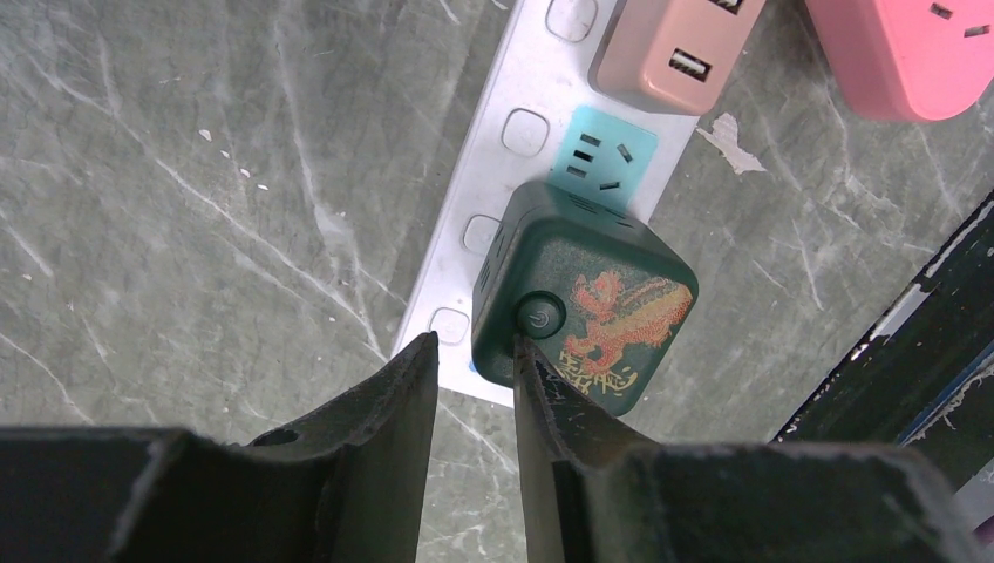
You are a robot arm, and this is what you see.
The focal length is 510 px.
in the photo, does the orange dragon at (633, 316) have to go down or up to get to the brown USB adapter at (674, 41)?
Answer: up
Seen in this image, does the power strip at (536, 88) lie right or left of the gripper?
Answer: right
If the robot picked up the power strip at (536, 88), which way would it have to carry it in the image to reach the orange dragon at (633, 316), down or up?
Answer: down
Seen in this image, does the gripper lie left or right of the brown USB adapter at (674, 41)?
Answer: left
